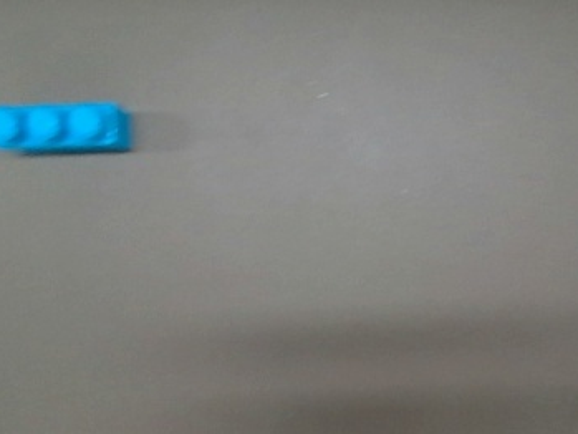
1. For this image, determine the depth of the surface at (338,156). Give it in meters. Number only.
0.526
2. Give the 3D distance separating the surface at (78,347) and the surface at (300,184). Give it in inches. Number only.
9.1
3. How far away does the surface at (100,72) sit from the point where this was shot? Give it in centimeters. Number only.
54.5
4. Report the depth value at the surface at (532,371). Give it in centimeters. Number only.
51.2
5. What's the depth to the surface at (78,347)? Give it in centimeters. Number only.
54.9
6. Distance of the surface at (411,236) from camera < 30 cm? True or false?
false
